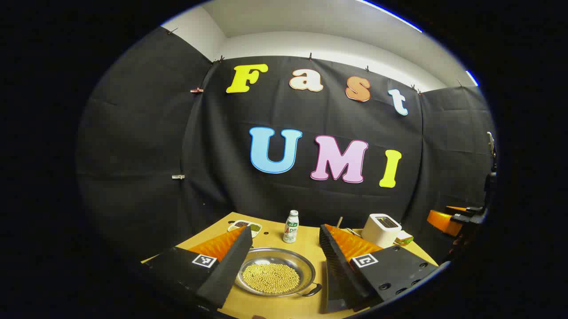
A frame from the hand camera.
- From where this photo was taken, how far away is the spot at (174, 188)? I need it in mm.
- 791 millimetres
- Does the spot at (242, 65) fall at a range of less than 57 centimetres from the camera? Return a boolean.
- false
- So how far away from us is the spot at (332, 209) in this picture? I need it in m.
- 0.878 metres
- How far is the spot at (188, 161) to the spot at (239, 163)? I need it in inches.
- 16.3 inches
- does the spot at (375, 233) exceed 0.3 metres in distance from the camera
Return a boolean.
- true
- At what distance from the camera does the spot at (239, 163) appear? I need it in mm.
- 894 millimetres
